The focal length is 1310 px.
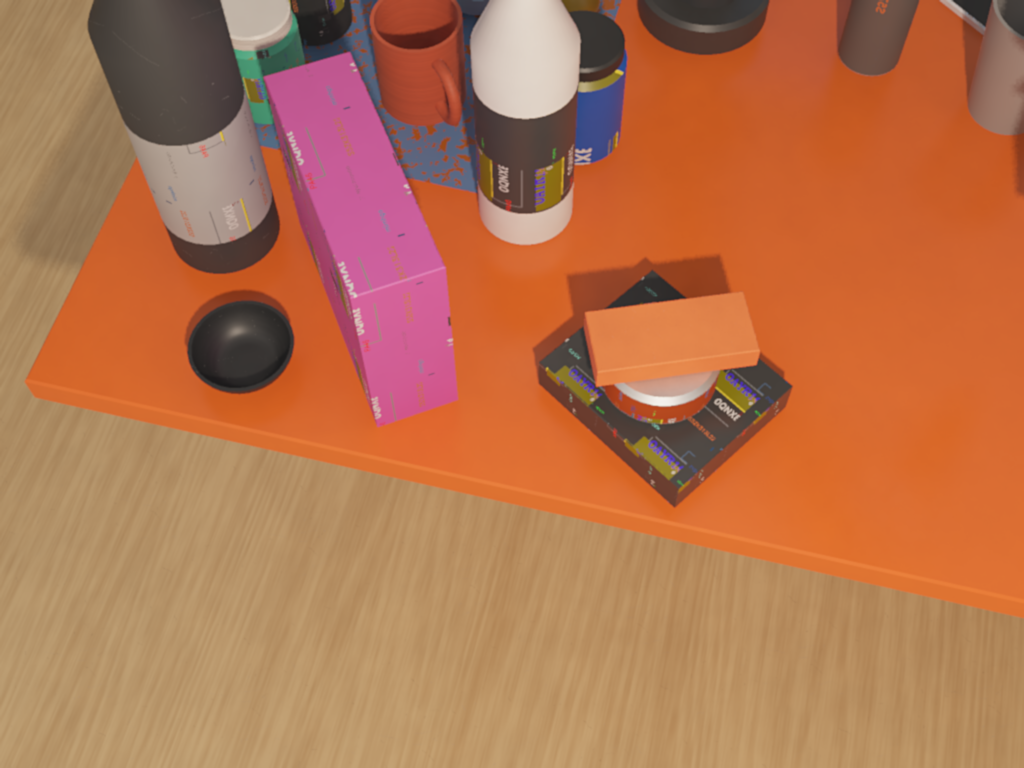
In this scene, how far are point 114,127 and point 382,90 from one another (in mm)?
979

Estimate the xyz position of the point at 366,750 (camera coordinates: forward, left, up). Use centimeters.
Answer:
(148.5, 16.4, -41.4)

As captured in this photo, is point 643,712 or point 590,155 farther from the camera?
point 643,712

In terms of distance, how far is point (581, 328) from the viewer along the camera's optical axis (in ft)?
3.191

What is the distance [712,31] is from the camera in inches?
44.18

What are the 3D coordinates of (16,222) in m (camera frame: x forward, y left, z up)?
(1.860, 0.701, 0.229)

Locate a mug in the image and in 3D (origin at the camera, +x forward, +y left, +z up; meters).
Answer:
(422, 72), at (1.057, 0.072, 0.251)

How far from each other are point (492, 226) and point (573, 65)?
0.183 meters

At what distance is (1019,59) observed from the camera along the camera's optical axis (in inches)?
40.18

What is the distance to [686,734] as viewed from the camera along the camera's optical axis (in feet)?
4.890

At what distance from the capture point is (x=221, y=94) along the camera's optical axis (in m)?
0.890

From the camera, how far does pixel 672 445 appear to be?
92.3 centimetres

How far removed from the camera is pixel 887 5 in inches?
41.80

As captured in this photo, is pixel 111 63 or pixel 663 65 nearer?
pixel 111 63

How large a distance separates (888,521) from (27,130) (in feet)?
4.887

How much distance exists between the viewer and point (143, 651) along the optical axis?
1.545m

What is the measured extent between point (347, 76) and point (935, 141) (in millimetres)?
505

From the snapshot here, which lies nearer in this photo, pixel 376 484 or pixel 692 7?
pixel 692 7
